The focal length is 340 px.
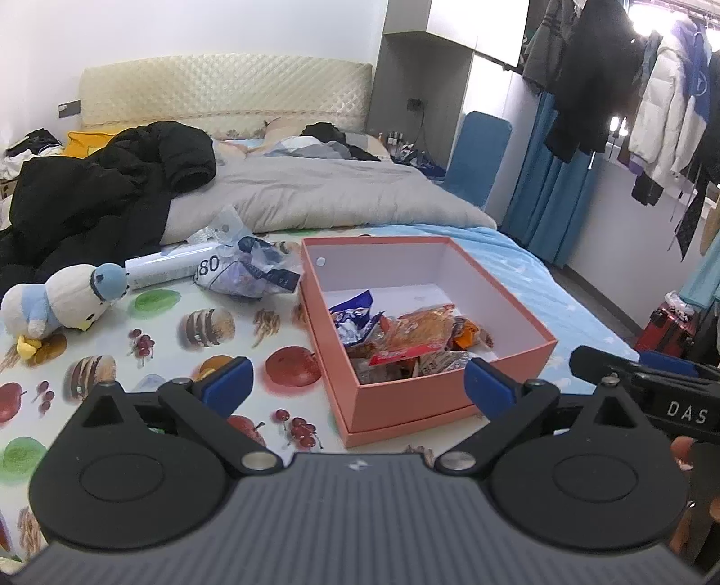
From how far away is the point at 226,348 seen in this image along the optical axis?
0.492 metres

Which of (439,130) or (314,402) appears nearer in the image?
(314,402)

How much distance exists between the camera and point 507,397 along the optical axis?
0.318 ft

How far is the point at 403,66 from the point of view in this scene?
6.168 ft

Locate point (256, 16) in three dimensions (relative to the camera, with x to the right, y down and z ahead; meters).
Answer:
(-0.600, -1.549, 1.438)

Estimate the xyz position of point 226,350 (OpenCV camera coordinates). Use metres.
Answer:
(-0.206, 0.104, 0.487)

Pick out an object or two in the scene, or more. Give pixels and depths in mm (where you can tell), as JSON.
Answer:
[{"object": "plush penguin", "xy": [63, 302]}, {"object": "white tube", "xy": [167, 270], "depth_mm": 570}, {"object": "black jacket", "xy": [104, 198], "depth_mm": 574}, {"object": "salmon-pink open box", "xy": [405, 401], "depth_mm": 352}, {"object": "crumpled plastic bag", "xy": [252, 275], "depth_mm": 520}, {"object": "fruit-print mat", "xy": [135, 360], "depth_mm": 427}]

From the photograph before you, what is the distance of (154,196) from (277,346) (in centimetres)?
51.6

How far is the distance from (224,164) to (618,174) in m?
2.254

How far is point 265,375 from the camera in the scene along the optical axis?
1.515 feet

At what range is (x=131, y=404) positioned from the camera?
71mm

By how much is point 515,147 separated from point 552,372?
6.889ft

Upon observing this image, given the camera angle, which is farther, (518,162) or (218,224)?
(518,162)

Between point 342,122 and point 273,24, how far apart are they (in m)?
0.790

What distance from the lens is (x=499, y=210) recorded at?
2.414m

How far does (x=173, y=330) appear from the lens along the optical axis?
0.499 meters

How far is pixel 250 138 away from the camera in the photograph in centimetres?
178.9

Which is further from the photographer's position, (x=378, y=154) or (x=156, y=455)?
(x=378, y=154)
